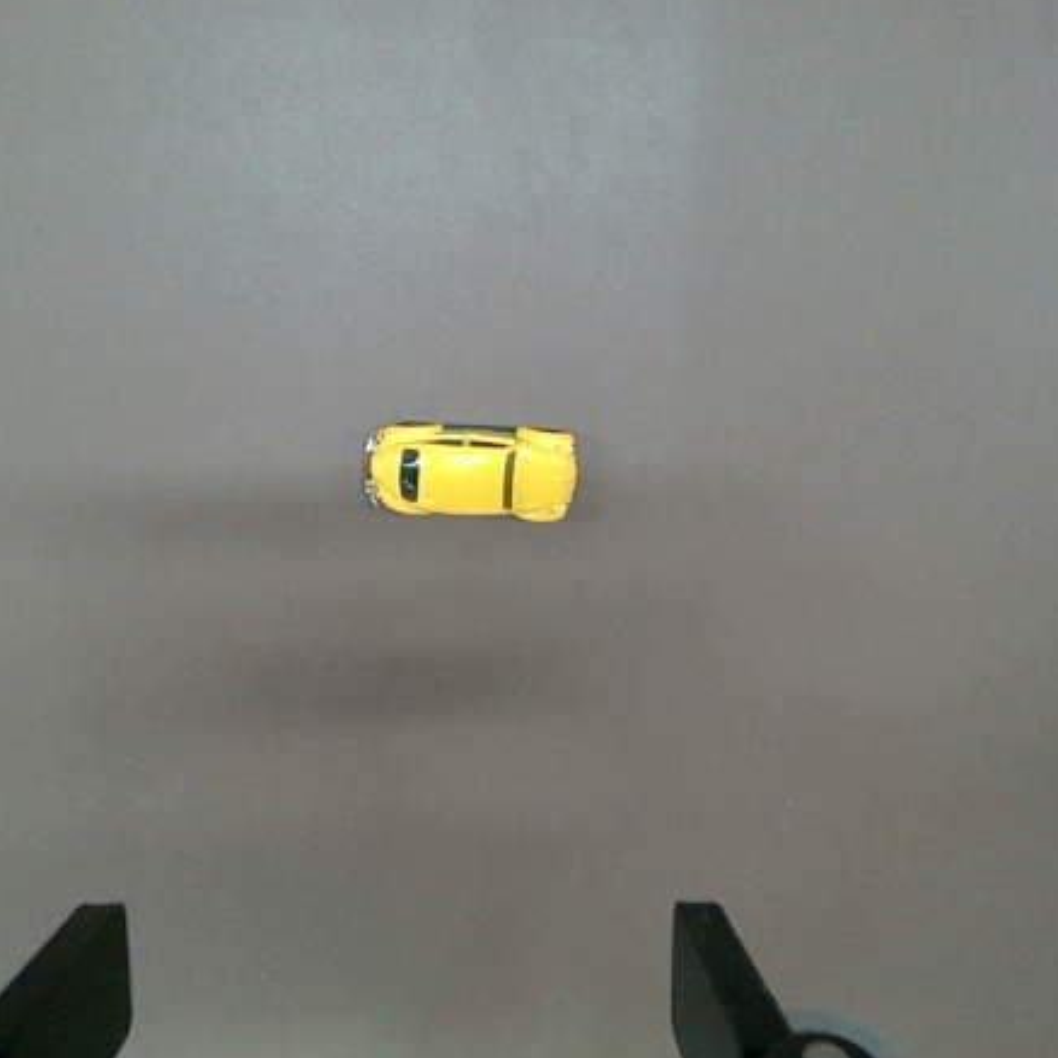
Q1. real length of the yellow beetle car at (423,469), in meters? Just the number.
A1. 0.108

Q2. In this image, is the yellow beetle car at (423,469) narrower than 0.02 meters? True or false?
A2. False.

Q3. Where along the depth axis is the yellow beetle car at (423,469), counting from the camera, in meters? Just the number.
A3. 0.463

